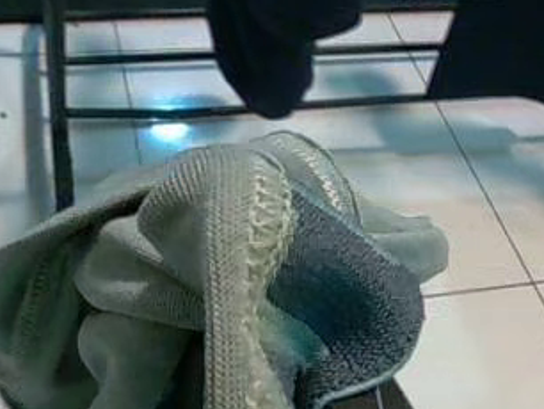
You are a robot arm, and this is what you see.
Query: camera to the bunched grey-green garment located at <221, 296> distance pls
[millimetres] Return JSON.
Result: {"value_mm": 77}
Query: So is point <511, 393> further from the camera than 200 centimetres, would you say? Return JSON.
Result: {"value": false}
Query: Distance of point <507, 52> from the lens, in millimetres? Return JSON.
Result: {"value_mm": 991}
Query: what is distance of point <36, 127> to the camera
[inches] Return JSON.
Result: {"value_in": 40.9}
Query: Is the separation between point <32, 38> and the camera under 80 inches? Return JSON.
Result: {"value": true}
